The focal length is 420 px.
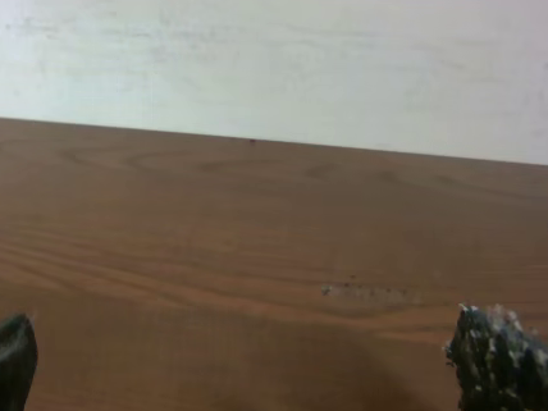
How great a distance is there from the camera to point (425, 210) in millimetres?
484

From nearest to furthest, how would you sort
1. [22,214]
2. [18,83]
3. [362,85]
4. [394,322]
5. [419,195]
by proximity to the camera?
[394,322] < [22,214] < [419,195] < [362,85] < [18,83]

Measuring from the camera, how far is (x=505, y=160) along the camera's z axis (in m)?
0.612

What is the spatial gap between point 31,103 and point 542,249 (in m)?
0.710

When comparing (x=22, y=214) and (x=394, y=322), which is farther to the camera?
(x=22, y=214)

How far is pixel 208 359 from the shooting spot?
29.0 cm

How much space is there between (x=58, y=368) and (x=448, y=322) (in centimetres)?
29.4

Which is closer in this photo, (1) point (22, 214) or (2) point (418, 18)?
(1) point (22, 214)

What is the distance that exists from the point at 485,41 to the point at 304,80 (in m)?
0.225

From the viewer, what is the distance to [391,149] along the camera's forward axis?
618 millimetres

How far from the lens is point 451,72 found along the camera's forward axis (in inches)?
21.91

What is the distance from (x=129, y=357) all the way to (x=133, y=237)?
14.4cm

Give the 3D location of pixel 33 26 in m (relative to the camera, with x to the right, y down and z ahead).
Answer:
(-0.346, -0.259, 0.567)

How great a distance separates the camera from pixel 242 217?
447 mm

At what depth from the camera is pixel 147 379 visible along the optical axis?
0.890 feet

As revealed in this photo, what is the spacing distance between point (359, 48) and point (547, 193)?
0.293 meters

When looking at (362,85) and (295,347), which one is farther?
(362,85)

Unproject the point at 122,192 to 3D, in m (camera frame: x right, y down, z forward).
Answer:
(-0.177, -0.015, 0.470)

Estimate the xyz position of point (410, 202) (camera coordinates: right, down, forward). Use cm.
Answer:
(15.6, -0.3, 49.6)

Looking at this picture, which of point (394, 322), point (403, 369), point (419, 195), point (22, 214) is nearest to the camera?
point (403, 369)

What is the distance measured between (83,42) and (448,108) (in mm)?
518

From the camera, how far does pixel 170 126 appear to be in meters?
0.628

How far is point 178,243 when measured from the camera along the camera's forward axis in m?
0.398
